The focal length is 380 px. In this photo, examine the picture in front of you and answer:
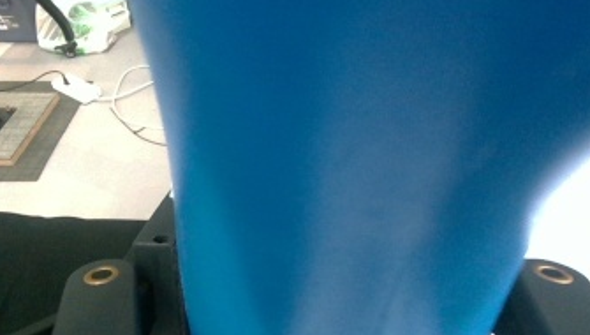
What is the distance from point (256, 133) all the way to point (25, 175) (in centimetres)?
168.7

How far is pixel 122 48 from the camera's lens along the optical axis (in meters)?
2.19

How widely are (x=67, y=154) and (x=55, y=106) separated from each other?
418 mm

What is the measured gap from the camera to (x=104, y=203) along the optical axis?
4.194ft

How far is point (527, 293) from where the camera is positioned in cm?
7.0

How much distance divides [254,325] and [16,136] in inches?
73.63

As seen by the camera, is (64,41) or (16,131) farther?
(64,41)

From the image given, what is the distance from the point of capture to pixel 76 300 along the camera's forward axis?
6.3cm

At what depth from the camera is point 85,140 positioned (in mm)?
1549

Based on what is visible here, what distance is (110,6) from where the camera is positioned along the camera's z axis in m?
2.34

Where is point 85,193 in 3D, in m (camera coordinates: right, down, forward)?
(-0.750, 0.091, 1.318)

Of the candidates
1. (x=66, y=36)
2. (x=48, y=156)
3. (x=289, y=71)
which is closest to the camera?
(x=289, y=71)

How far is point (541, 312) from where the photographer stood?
65mm

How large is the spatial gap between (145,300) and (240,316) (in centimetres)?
2.3

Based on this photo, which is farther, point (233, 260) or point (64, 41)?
point (64, 41)

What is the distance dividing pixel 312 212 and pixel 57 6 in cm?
275.3

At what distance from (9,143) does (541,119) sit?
187.9 cm

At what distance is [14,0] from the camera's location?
216.0 cm

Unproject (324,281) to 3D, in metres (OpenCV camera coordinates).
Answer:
(0.004, 0.017, 0.056)

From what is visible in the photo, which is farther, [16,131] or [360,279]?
[16,131]

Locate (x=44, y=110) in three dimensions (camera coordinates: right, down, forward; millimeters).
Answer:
(-1138, -262, 1673)

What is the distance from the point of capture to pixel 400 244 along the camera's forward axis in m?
0.05

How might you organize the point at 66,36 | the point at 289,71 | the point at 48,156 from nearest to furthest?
the point at 289,71 < the point at 48,156 < the point at 66,36
